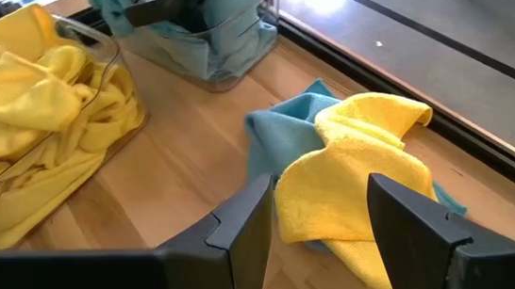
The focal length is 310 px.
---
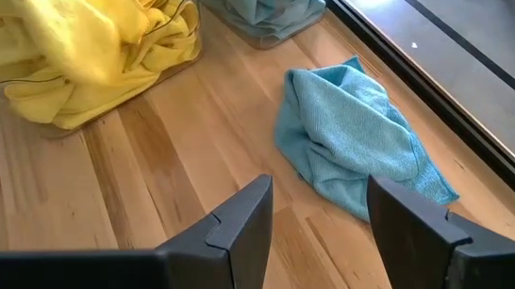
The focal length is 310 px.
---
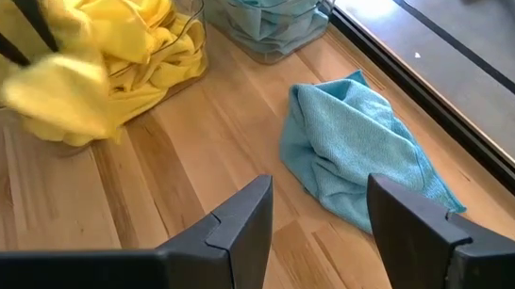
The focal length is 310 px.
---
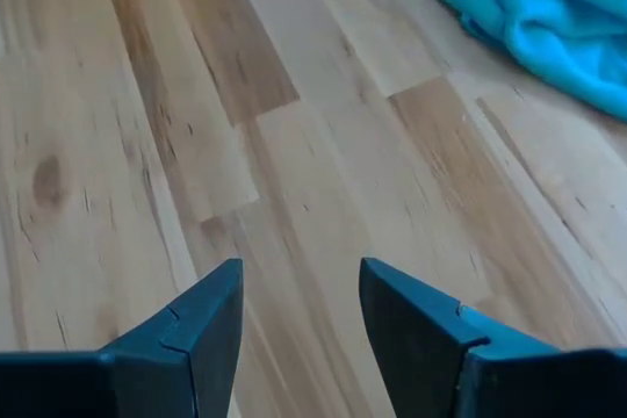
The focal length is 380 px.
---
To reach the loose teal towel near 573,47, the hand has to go right.
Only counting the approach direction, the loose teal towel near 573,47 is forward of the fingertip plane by thirteen centimetres.
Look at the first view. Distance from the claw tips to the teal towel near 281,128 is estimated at twenty centimetres.
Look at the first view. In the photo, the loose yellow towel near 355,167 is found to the right of the gripper.
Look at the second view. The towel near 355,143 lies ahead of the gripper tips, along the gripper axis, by twenty-two centimetres.
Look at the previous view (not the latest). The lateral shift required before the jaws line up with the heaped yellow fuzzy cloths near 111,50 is twenty-one centimetres to the left.
